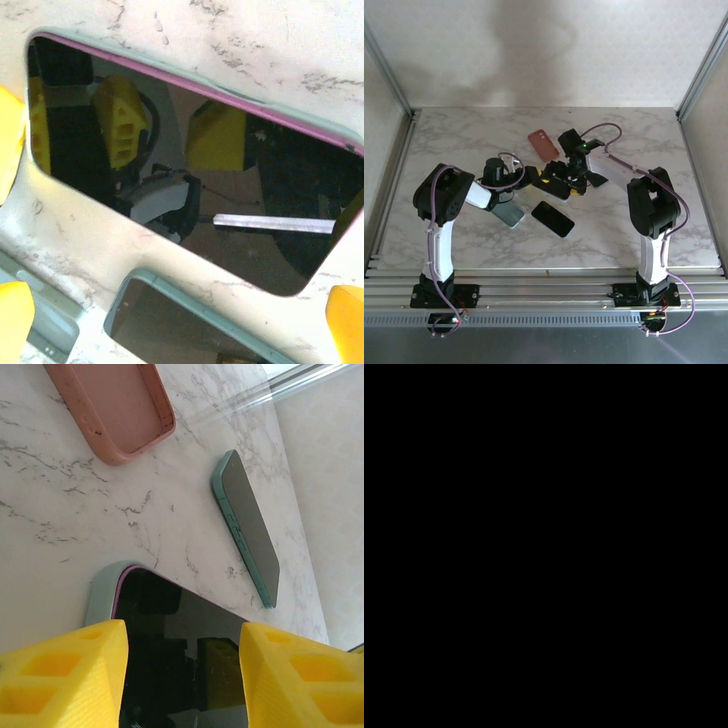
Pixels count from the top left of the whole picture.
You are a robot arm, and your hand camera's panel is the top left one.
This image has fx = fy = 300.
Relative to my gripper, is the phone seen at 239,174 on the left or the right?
Right.
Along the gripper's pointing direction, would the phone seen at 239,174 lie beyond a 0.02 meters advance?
Yep.
